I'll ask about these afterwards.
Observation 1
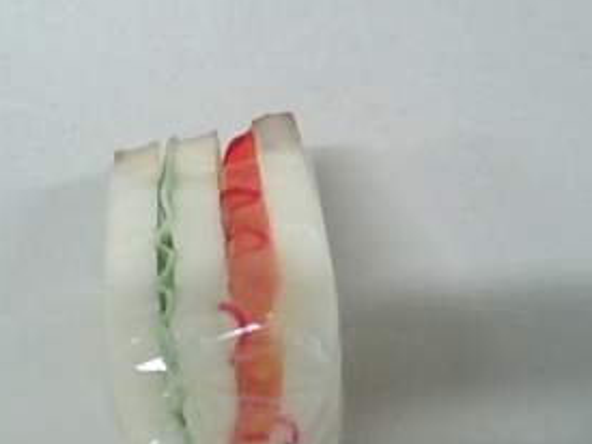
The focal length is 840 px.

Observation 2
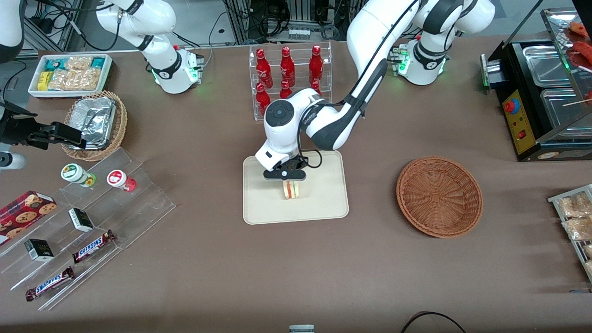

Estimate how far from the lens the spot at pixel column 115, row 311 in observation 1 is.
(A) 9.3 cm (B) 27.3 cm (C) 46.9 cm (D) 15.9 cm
(D) 15.9 cm
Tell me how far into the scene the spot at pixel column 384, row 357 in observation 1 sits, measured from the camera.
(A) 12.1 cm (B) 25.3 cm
(B) 25.3 cm
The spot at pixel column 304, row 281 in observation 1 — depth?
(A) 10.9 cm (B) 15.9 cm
(B) 15.9 cm
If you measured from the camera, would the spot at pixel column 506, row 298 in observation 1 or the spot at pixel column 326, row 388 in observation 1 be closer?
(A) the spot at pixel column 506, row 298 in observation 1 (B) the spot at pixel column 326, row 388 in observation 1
(B) the spot at pixel column 326, row 388 in observation 1
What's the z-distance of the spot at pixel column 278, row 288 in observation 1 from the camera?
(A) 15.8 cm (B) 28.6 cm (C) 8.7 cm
(A) 15.8 cm
